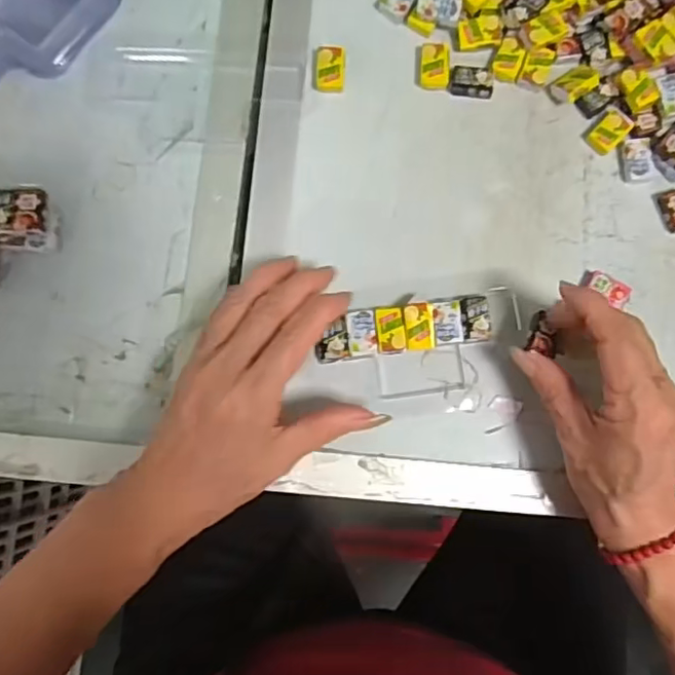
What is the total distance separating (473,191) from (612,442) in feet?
0.566

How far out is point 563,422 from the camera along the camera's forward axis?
0.307m

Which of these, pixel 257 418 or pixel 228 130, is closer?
pixel 257 418

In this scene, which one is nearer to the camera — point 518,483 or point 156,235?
point 518,483

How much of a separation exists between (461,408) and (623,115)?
207mm

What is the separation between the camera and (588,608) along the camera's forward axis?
0.453 meters

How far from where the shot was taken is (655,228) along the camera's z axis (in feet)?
1.189

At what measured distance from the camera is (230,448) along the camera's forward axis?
296mm

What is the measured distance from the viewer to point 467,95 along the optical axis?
0.373 m

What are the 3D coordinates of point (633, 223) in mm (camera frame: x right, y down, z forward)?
(183, -70, 365)

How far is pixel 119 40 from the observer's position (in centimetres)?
39.2

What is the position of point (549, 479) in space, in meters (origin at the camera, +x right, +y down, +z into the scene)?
(0.122, 0.081, 0.343)

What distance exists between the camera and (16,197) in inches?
14.44

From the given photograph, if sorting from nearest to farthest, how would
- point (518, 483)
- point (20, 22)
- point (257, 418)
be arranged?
point (257, 418)
point (518, 483)
point (20, 22)

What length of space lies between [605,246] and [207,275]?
24.2 cm

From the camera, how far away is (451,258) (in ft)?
1.217

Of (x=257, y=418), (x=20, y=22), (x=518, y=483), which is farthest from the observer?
(x=20, y=22)

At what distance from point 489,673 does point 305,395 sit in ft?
0.676

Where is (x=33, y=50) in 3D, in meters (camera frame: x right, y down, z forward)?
(-0.177, -0.169, 0.379)

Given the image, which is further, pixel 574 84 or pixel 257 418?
pixel 574 84

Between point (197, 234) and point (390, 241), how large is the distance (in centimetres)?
11.6

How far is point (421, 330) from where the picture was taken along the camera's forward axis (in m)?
0.352

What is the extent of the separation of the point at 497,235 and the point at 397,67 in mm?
123
